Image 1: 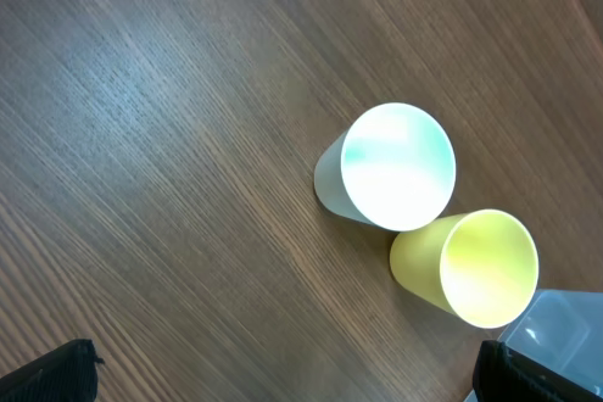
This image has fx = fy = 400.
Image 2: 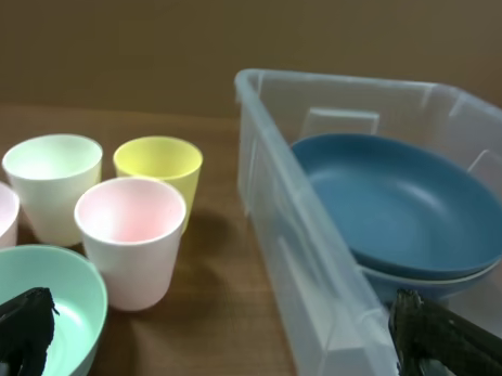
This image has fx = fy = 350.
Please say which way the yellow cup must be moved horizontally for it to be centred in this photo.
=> right
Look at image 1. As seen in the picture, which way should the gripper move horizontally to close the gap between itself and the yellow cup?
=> right
